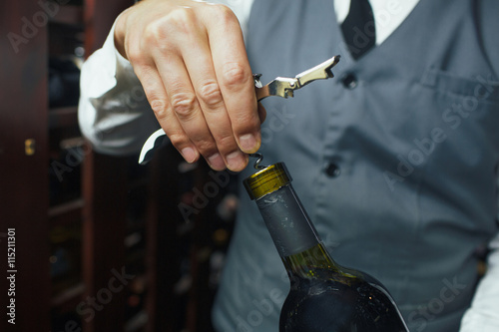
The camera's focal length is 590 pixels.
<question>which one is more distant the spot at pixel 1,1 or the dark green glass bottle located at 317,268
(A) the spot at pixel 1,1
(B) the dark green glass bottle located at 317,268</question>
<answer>(A)</answer>
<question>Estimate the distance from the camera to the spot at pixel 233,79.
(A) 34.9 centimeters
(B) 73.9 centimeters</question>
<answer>(A)</answer>
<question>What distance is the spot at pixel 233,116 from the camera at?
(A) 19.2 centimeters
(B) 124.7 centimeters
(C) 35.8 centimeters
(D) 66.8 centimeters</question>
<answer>(C)</answer>
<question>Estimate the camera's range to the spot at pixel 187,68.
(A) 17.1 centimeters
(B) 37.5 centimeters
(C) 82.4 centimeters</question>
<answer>(B)</answer>
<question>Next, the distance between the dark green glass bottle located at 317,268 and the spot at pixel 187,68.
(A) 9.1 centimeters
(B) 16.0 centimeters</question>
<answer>(B)</answer>
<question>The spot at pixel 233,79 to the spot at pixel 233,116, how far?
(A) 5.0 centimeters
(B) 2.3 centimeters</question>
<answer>(B)</answer>
